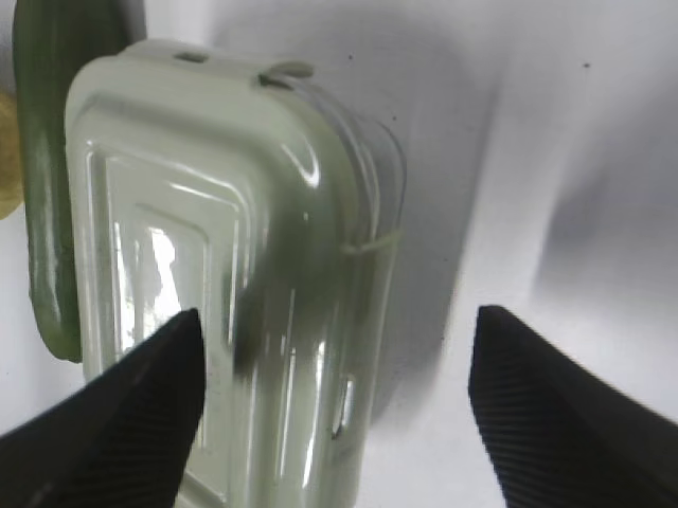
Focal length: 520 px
> Measure the gap from the fingertips to the lid near column 202, row 266. No need to be exact.
4 centimeters.
